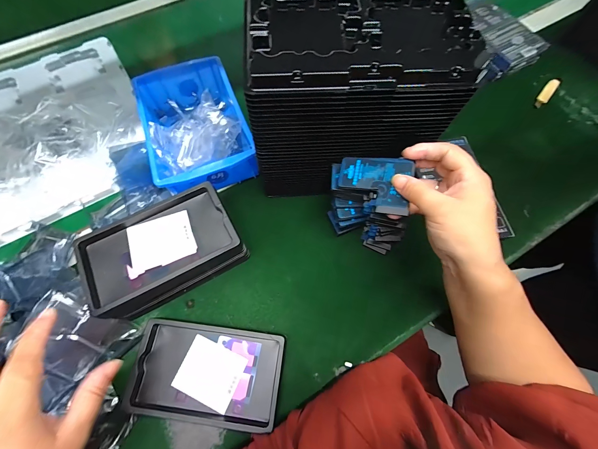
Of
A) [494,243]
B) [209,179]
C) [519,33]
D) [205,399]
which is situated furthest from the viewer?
[519,33]

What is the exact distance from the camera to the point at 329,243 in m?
0.344

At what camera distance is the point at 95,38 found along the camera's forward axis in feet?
1.560

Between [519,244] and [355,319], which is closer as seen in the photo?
[355,319]

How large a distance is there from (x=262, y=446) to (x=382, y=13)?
0.457m

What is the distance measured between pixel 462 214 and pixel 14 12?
989 millimetres

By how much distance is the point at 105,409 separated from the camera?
274mm

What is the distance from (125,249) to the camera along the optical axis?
0.284 metres

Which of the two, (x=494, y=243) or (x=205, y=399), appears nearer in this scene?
(x=494, y=243)

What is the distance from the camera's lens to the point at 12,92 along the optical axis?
0.432 meters

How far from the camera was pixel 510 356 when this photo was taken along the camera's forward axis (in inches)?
9.79

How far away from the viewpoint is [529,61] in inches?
17.79

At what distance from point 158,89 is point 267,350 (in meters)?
0.406

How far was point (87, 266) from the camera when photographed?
27.3 cm

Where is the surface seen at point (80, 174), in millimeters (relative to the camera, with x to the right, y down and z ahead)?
(-501, -116, 581)

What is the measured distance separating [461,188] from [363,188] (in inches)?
3.55

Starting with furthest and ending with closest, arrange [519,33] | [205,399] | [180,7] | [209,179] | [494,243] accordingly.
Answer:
[180,7] > [519,33] > [209,179] > [205,399] > [494,243]

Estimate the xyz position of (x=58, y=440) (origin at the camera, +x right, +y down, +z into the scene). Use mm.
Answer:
(-169, 152, 178)

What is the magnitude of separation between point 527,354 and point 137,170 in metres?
0.508

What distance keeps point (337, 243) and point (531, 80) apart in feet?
1.566

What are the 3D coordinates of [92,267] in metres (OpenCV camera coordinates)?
(-0.223, 0.046, 0.274)

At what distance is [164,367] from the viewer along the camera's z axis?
11.24 inches

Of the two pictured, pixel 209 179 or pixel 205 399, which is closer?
pixel 205 399
